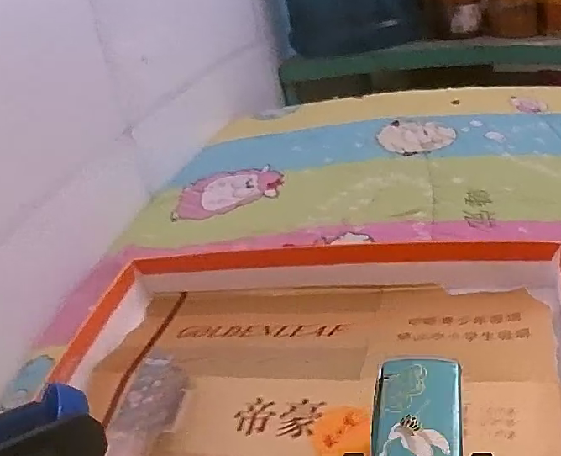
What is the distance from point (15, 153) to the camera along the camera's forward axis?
40.9 cm

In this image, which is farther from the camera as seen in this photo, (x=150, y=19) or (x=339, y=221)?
(x=150, y=19)

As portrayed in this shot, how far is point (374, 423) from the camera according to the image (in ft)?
0.400

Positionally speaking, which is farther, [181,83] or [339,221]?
[181,83]

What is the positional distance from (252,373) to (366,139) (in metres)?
0.352

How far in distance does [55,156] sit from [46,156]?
0.010 meters

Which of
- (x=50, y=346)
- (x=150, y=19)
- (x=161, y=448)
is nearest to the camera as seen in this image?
(x=161, y=448)

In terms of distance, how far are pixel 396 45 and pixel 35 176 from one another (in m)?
0.736

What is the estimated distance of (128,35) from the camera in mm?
560

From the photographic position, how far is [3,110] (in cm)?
39.5

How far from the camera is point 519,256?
11.00 inches

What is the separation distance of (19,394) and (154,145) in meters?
0.347

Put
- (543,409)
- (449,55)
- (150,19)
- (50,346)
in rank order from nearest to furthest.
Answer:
(543,409) → (50,346) → (150,19) → (449,55)

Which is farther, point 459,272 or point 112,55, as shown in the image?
point 112,55

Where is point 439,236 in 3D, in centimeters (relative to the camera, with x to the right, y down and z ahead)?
(11.3, 0.5, 36.0)

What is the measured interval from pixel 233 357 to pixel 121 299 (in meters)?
0.111

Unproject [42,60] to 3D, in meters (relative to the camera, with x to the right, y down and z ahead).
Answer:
(-0.231, -0.163, 0.437)

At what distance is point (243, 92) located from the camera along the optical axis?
33.45 inches

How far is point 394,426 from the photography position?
117mm

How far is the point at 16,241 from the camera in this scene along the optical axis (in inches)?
15.92

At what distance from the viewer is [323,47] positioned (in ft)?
3.245

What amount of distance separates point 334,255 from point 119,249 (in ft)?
0.828

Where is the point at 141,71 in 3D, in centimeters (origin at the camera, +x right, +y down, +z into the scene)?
(-17.2, -18.7, 58.6)
